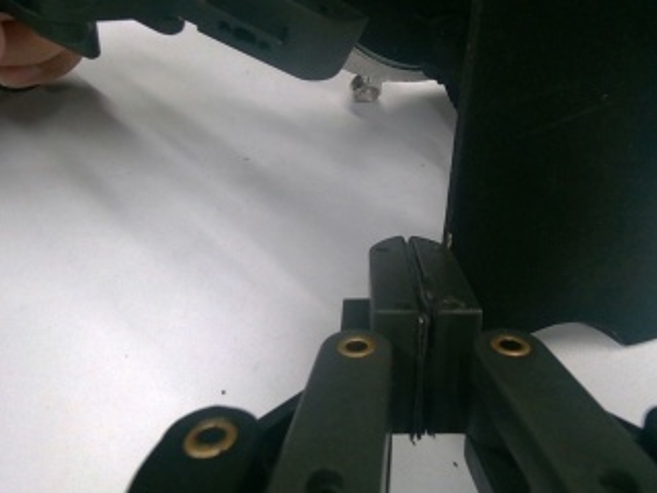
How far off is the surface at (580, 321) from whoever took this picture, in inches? That's 4.0 inches.
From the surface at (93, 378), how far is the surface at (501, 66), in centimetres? Best guess: 13.4 centimetres.
